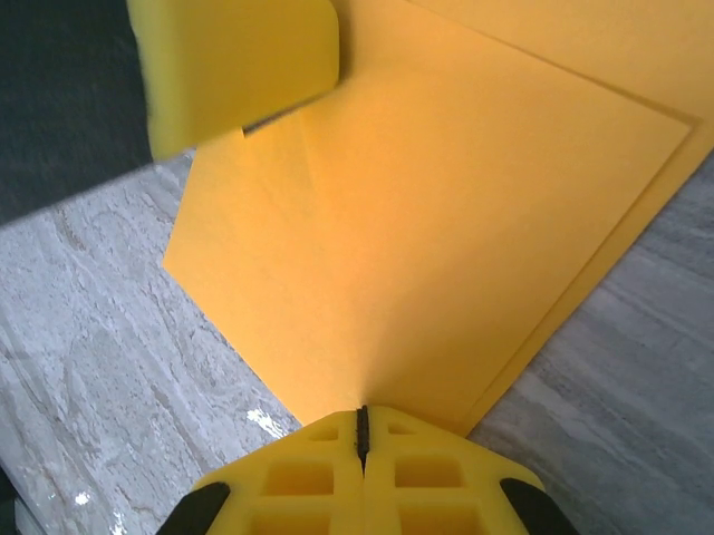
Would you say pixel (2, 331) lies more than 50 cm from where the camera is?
No
